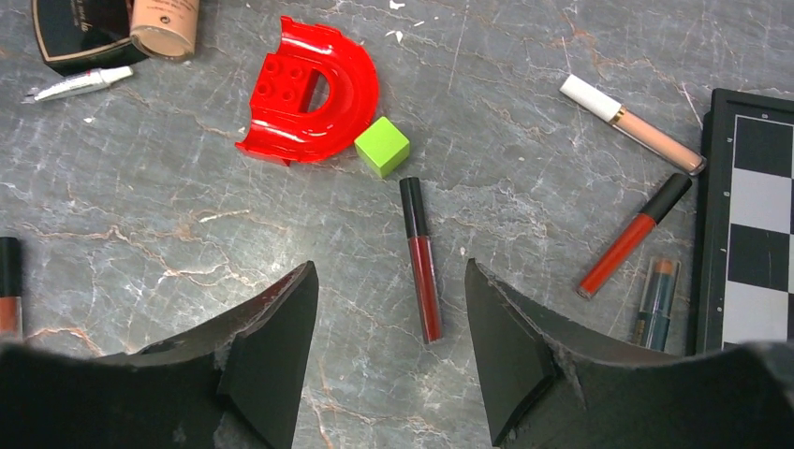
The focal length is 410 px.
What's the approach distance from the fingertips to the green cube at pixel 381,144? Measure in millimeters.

113

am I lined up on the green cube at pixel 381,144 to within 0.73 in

No.

